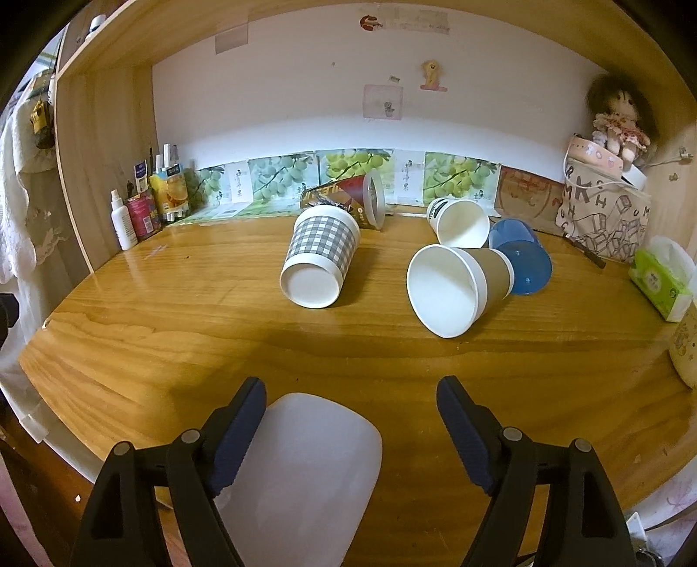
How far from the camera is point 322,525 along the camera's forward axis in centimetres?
7.5

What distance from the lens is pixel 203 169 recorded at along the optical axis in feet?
1.61

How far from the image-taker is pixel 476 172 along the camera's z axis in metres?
0.44

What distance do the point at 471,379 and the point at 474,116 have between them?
0.47 m

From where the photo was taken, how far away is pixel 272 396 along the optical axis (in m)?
0.17

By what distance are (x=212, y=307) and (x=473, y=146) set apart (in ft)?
1.66

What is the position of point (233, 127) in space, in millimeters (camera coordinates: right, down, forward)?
(-252, -380, 432)

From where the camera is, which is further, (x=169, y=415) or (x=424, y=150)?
(x=424, y=150)

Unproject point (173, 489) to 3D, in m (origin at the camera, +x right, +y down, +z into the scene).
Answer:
(-0.046, 0.046, 0.045)

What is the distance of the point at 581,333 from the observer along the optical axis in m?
0.20

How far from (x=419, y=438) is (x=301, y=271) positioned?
151mm

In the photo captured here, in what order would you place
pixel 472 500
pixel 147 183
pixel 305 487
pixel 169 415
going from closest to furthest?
pixel 305 487
pixel 472 500
pixel 169 415
pixel 147 183

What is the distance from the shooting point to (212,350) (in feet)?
0.66

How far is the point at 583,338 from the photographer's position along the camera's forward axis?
197 mm

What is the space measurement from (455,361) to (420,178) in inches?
16.03

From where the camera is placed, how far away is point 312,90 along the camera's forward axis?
0.38 meters

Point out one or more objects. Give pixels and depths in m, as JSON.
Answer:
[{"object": "wooden desk", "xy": [174, 349], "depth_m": 0.201}]

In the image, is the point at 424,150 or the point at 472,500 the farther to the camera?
the point at 424,150
